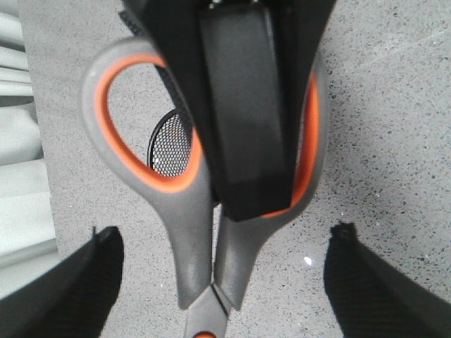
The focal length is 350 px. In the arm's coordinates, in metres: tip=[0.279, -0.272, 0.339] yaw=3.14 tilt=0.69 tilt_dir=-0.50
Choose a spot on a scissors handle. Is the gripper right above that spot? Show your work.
Scissors handle: at (180, 198)
Spot straight below the gripper: (234, 249)
Error right in the image ≈ -0.010 m
Error up in the image ≈ 0.018 m
Image right, in the arm's axes = (cos(yaw), sin(yaw)) = (cos(3.14), sin(3.14)) = (-1.000, 0.002)
Image up, in the arm's axes = (-sin(yaw), cos(yaw)) = (-0.002, -1.000)
Move = error right · image right + error up · image up = -0.010 · (-1.000, 0.002) + 0.018 · (-0.002, -1.000) = (0.010, -0.018) m
Target = tip + move = (0.279, -0.272) + (0.010, -0.018) = (0.289, -0.290) m
Length of the move = √(0.010² + (-0.018)²) = 0.021 m
Lined up (within 0.02 m)? 0.021 ≥ 0.02, so no
